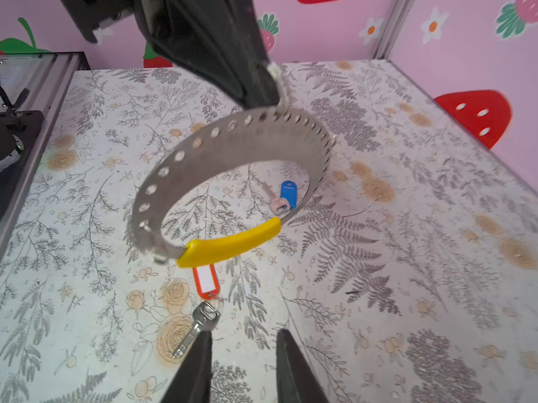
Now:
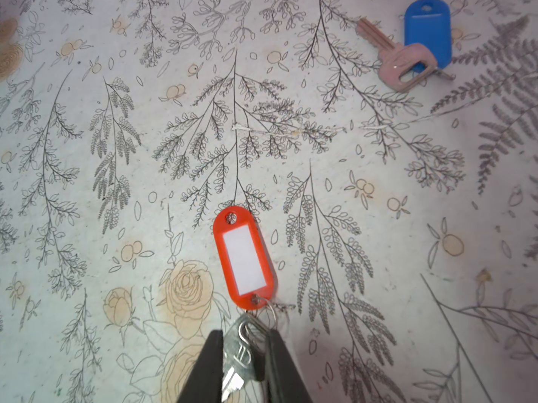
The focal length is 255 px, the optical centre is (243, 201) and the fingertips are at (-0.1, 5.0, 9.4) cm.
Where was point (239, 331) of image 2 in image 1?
[201, 309]
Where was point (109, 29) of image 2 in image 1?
[138, 157]
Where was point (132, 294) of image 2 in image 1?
[144, 293]
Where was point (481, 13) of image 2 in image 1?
[308, 190]
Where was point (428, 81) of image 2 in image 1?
[287, 213]
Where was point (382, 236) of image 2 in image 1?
[265, 271]
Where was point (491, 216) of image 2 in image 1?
[304, 266]
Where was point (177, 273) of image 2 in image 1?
[170, 284]
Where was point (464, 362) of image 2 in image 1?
[290, 319]
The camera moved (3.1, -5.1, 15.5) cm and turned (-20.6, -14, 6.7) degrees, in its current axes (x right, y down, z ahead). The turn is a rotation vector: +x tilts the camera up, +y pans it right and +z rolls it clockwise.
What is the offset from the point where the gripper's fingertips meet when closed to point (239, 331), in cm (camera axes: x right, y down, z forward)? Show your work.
In image 1: (201, 309)
Lens distortion: small
Without the rotation = (201, 309) rotated by (20.6, 14, -6.7) degrees = (272, 211)
Parallax in y = 211 - 331 = -120 px
Pixels from centre = 211 - 201 = 10 px
Depth = (focal length * move down - pixels from centre * move ahead) / parallax = (255 * (-5.1) - 10 * 15.5) / (-120) = (-1300.5 - 155) / (-120) = -1455.5 / (-120) = 12.1 cm
Right of the camera ≈ -0.2 cm
Down from the camera ≈ 5.8 cm
Offset = (right, down, depth) - fingertips = (-0.2, 5.8, 12.1) - (-0.1, 5.0, 9.4) = (-0.1, 0.8, 2.7) cm
If I closed now, would that point be between the fingertips? no
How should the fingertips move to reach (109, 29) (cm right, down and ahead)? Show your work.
In image 1: (138, 157)
Lens distortion: small
Without the rotation = (138, 157) rotated by (20.6, 14, -6.7) degrees = (187, 69)
Parallax in x = 187 - 109 = 78 px
Pixels from centre = 187 - 243 = -56 px
Depth = (focal length * move right - pixels from centre * move ahead) / parallax = (255 * 3.1 - (-56) * 15.5) / 78 = (790.5 - (-868)) / 78 = 1658.5 / 78 = 21.3 cm
Right of the camera ≈ -11.2 cm
Down from the camera ≈ -13.5 cm
Offset = (right, down, depth) - fingertips = (-11.2, -13.5, 21.3) - (-0.1, 5.0, 9.4) = (-11.1, -18.5, 11.9) cm
If I closed now, would that point be between the fingertips? no
